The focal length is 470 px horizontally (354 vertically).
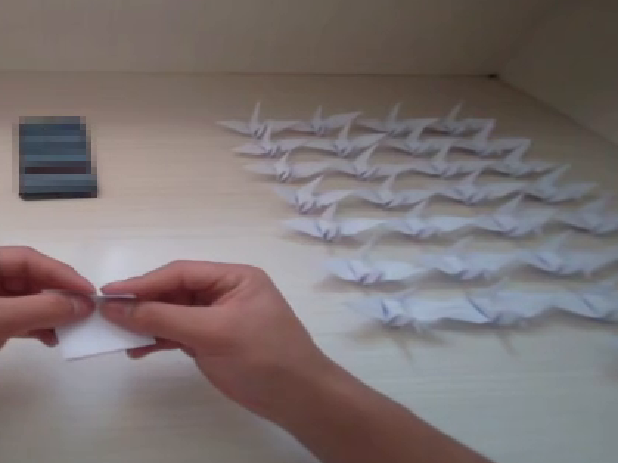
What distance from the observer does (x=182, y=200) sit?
0.414 metres

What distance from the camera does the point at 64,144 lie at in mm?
414

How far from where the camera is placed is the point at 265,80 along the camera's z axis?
67.9cm

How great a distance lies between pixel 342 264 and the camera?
416 millimetres

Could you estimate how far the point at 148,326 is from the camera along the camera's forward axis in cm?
23.1

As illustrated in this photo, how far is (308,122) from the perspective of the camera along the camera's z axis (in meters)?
0.567

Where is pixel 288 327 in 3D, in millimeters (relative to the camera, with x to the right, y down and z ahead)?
(-12, 62, 253)

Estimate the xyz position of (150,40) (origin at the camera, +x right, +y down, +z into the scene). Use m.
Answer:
(-0.192, -0.342, 0.576)

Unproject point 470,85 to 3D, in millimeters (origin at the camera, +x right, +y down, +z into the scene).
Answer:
(212, -282, 802)

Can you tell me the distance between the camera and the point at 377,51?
28.84 inches

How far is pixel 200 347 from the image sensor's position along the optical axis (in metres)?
0.233

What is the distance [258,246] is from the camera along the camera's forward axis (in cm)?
40.6
